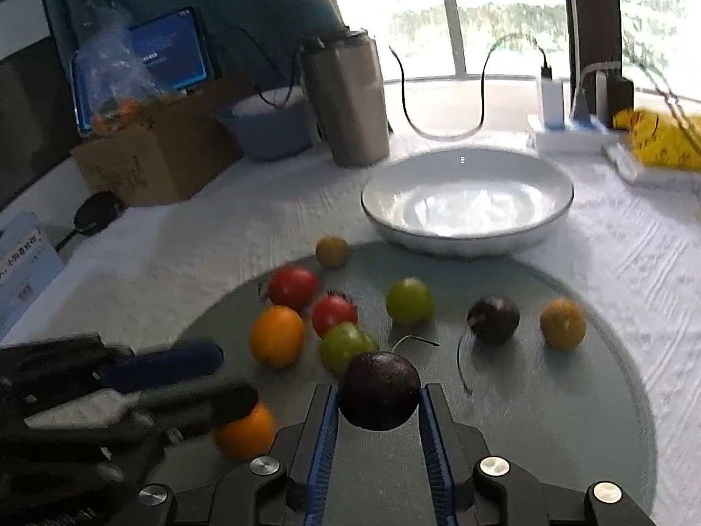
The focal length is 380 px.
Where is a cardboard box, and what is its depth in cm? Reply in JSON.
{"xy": [149, 151], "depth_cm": 40.4}
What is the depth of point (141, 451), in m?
0.091
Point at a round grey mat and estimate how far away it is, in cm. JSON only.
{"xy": [596, 433], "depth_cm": 14.9}
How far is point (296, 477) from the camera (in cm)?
7.4
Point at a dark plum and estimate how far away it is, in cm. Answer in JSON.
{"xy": [379, 392], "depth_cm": 11.2}
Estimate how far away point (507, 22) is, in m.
1.396
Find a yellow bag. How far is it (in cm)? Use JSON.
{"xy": [670, 133], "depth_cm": 25.6}
